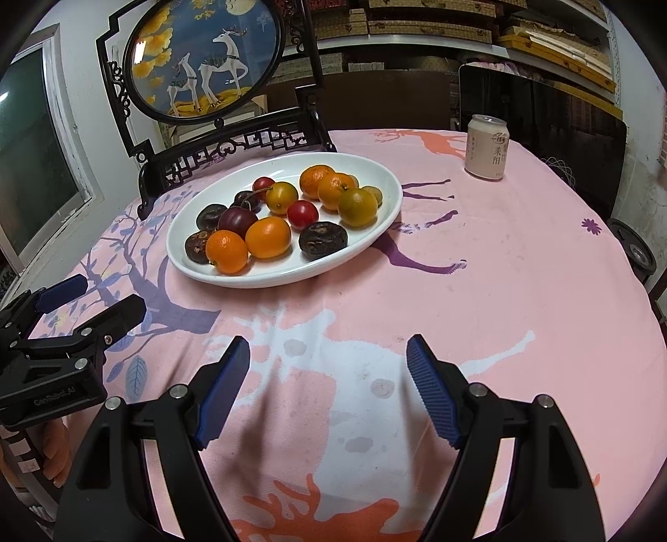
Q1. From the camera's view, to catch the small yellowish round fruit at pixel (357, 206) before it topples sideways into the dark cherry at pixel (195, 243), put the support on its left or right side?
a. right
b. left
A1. b. left

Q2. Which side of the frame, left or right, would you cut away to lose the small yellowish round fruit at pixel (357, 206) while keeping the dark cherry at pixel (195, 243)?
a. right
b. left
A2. a. right

